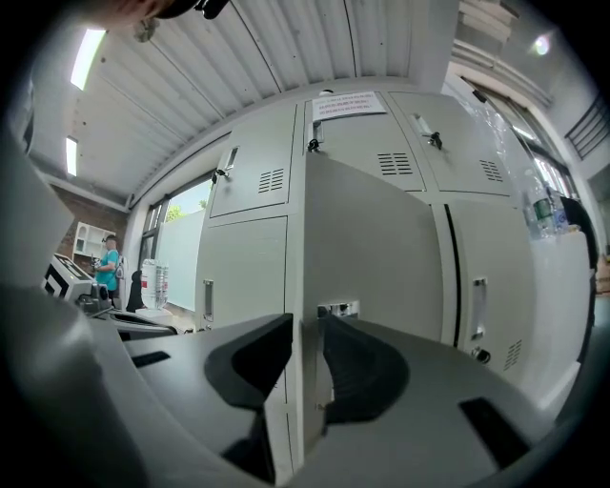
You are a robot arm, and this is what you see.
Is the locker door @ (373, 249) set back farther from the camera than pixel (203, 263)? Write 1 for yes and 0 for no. 0
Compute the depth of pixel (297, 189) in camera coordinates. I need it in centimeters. It's about 30.9 centimeters away.
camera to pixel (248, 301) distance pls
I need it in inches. About 11.3 inches from the camera.
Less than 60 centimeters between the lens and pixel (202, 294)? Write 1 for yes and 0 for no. 1
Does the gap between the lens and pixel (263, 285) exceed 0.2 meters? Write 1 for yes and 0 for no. 1
